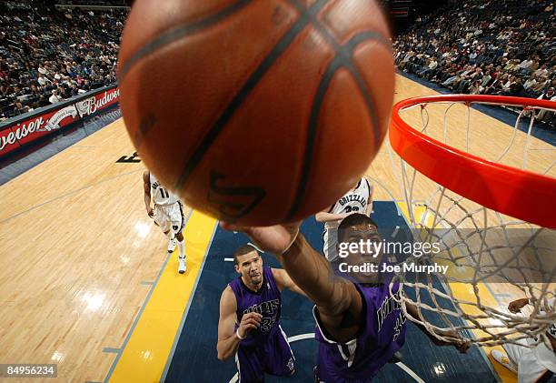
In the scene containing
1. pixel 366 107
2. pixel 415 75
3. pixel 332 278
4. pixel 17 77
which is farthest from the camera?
pixel 415 75

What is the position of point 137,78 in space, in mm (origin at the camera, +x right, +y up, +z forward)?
(-312, 251, 715)

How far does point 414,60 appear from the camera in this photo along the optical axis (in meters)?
17.2

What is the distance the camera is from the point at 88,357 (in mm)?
2793

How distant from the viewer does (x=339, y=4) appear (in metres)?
0.69

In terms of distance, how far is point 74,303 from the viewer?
333 centimetres

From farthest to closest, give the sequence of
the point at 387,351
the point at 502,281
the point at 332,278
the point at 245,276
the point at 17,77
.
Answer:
the point at 17,77
the point at 502,281
the point at 245,276
the point at 387,351
the point at 332,278

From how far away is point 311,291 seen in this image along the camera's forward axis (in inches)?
47.3

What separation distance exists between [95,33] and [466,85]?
21.1 m

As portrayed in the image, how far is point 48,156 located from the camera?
6699mm

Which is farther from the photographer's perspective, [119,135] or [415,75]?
[415,75]

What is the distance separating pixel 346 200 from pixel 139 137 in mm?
2397

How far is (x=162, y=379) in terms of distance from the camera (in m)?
2.59

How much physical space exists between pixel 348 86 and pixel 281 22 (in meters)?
0.19

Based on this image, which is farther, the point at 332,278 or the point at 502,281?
the point at 502,281

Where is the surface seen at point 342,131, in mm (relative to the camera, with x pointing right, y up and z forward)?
(144, 135, 723)

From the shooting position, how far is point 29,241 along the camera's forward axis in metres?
4.27

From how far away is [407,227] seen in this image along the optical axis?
436cm

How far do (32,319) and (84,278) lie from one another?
1.93ft

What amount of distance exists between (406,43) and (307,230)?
22.3m

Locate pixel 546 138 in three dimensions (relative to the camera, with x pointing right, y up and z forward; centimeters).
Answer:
(626, 123, 749)

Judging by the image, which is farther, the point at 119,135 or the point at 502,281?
the point at 119,135

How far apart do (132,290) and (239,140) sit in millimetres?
3381
